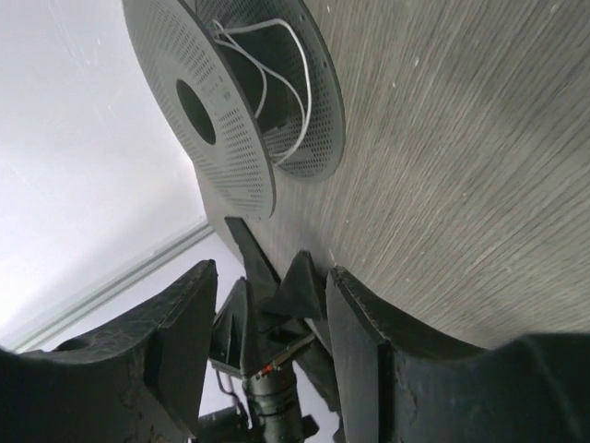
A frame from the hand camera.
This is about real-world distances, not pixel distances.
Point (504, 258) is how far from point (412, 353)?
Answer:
18.3 cm
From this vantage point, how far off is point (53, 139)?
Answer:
52.5 cm
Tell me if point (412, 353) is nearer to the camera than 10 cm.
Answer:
Yes
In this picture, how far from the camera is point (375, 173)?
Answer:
27.6 cm
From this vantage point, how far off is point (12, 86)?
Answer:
43.9 cm
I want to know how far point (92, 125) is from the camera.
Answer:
55.1 cm
